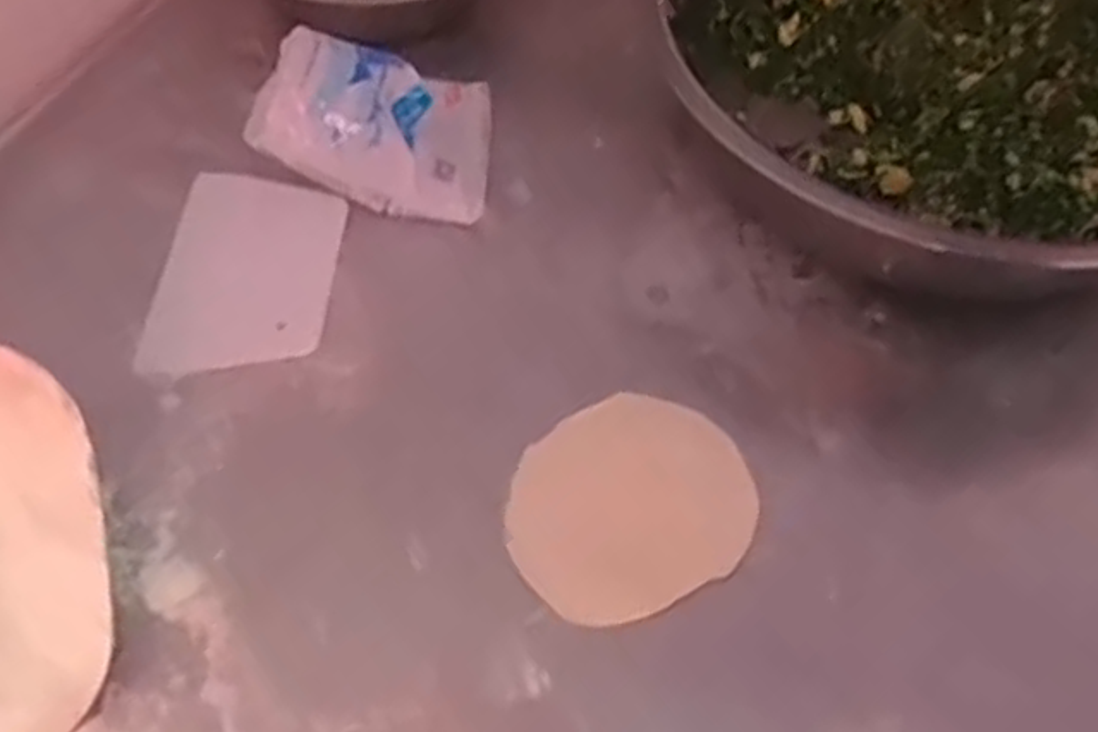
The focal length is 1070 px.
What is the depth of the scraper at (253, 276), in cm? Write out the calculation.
Edge pixels: (225, 173), (180, 379)
Actual size ≈ 13.0 cm
Apparent size = √((225 − 180)² + (379 − 173)²) = 211 px
Depth = focal length × actual size ÷ apparent size = 1070 × 13.0 ÷ 211 = 65.9 cm
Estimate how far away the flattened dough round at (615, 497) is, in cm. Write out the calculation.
Edge pixels: (503, 511), (760, 510)
Actual size ≈ 13.7 cm
Apparent size = √((760 − 503)² + (511 − 510)²) = 257 px
Depth = focal length × actual size ÷ apparent size = 1070 × 13.7 ÷ 257 = 57.0 cm
